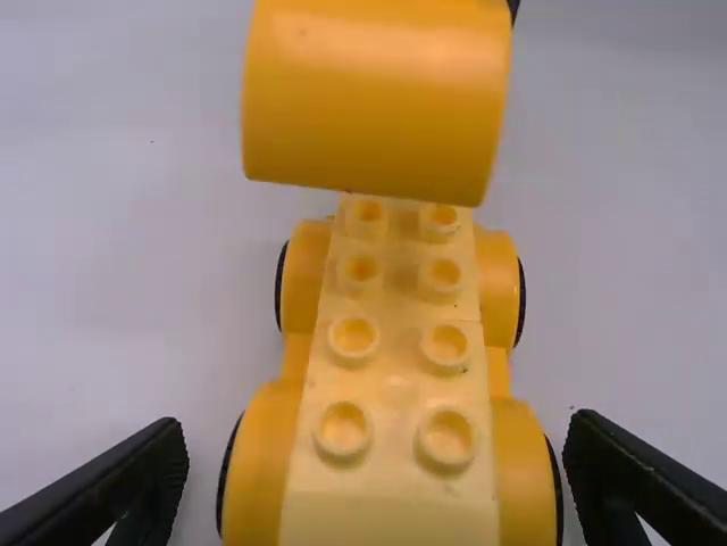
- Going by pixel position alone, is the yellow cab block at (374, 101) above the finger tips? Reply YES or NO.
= YES
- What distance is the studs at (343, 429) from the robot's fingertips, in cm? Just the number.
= 2.6
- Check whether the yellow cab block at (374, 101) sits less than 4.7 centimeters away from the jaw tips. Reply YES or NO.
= NO
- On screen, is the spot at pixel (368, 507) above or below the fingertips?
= below
